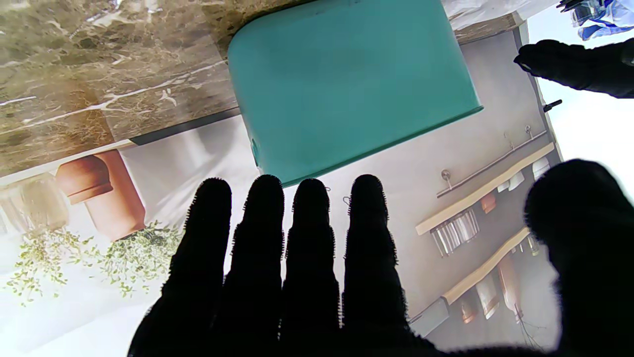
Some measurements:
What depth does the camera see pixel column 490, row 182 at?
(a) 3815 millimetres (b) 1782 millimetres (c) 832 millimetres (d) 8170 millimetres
(c)
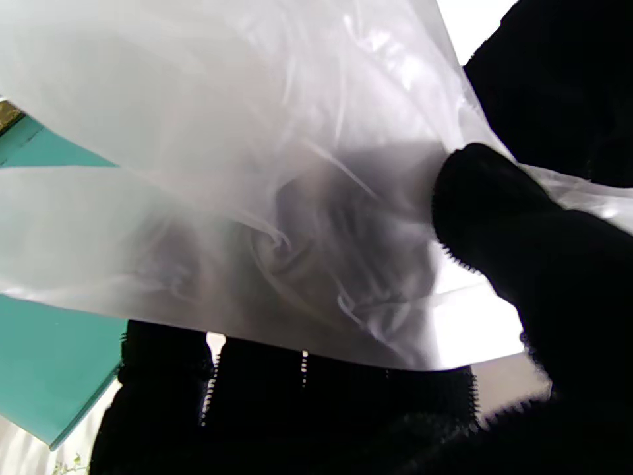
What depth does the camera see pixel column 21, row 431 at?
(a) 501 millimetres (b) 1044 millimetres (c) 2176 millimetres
(a)
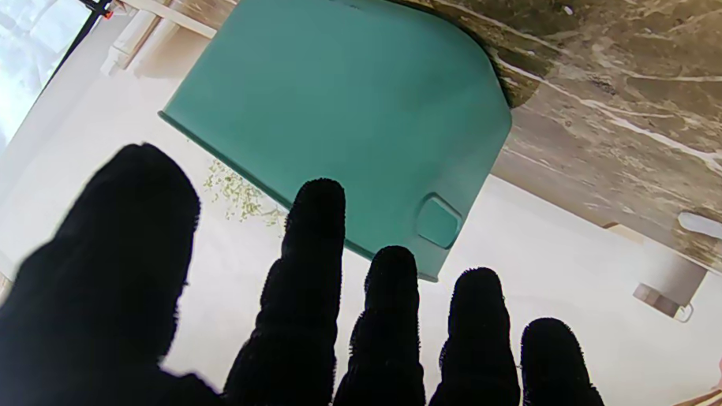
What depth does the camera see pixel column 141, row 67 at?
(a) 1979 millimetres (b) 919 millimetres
(b)
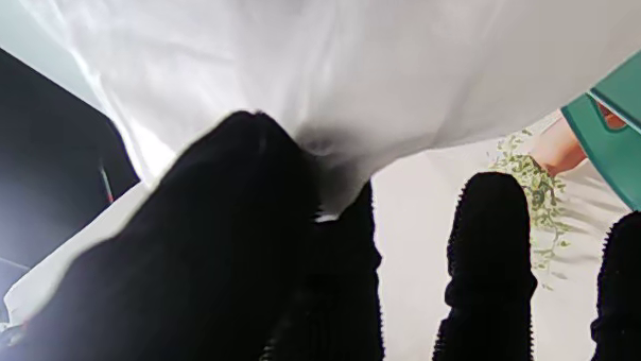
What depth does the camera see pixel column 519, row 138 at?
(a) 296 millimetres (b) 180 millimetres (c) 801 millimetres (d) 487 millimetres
(c)
